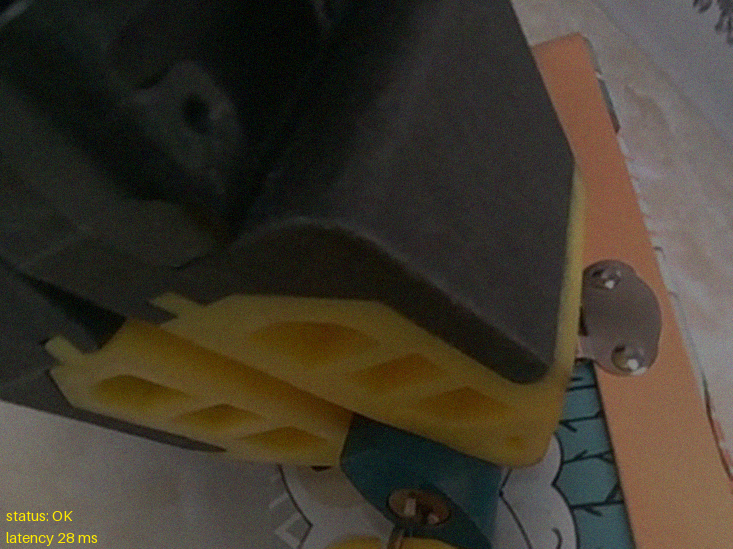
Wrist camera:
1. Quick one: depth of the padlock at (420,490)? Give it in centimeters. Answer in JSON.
{"answer_cm": 9.5}
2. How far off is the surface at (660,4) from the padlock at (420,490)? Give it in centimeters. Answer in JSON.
{"answer_cm": 58.9}
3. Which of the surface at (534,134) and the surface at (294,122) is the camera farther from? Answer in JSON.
{"answer": "surface at (534,134)"}
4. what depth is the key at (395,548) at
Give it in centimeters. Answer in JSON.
{"answer_cm": 8.7}
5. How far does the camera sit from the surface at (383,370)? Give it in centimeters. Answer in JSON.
{"answer_cm": 8.1}
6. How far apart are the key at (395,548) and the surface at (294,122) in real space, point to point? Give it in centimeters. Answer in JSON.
{"answer_cm": 5.1}
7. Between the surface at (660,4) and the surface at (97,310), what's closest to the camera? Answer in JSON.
{"answer": "surface at (97,310)"}
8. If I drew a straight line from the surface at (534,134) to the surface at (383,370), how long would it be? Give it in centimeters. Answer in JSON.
{"answer_cm": 3.3}
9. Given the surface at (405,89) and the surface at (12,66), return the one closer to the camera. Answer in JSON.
{"answer": "surface at (12,66)"}
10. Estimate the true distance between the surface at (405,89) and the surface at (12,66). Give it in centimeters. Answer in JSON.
{"answer_cm": 3.2}
